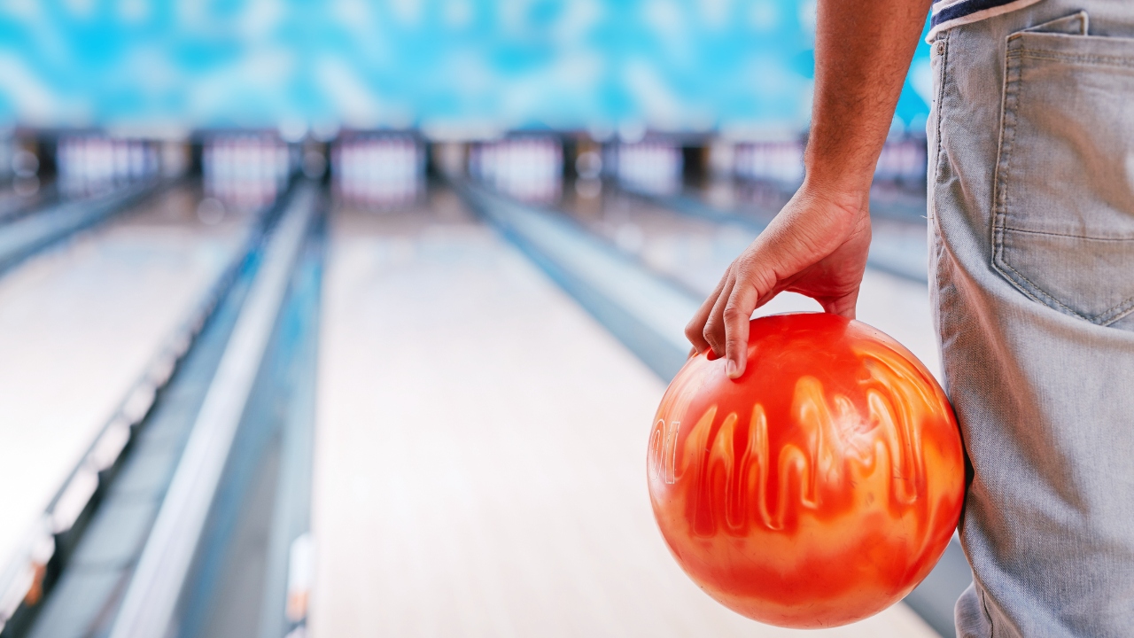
Judging by eye, the orange bowling ball near column 808, row 472 is 77.2 cm from the camera.
The estimated width of the orange bowling ball near column 808, row 472 is 21.7 cm.
